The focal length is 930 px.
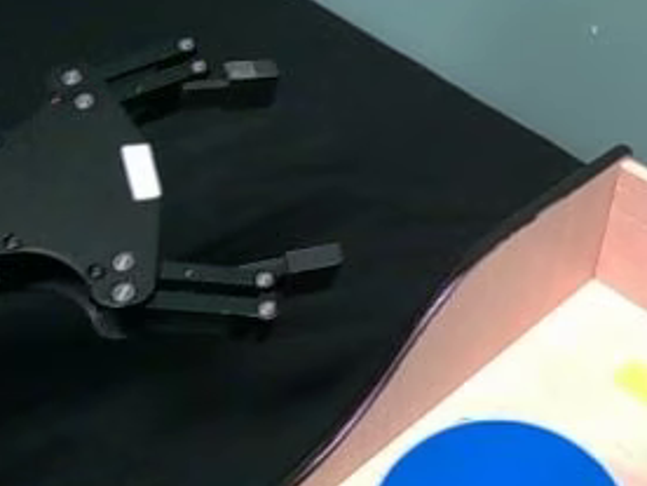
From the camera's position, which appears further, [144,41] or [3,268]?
[144,41]

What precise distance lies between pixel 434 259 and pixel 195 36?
0.895ft

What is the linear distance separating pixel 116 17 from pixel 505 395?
474 millimetres

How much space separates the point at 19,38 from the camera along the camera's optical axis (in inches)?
25.49

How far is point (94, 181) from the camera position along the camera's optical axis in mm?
297

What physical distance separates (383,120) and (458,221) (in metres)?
0.105

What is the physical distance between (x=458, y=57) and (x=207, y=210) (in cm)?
20.4

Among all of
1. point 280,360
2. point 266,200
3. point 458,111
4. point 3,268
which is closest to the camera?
point 3,268

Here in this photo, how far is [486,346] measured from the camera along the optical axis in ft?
0.977

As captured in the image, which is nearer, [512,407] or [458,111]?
[512,407]

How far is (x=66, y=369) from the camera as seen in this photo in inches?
16.63

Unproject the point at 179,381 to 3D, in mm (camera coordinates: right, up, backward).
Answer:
(-62, -61, -416)

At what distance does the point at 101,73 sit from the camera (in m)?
0.322

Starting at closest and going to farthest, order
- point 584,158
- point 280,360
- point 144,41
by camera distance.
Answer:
1. point 280,360
2. point 584,158
3. point 144,41

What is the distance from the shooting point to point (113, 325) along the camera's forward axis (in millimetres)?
290

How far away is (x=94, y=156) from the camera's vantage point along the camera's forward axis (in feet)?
0.990

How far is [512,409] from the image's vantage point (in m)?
0.290

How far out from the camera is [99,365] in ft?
1.392

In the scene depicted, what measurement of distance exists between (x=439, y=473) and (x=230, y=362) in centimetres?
26.6

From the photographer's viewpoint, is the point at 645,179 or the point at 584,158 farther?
the point at 584,158

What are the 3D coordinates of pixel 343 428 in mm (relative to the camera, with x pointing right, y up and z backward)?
(6, -52, -262)

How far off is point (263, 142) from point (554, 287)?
27.9 centimetres

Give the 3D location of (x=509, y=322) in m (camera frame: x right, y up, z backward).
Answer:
(0.062, -0.027, -0.303)
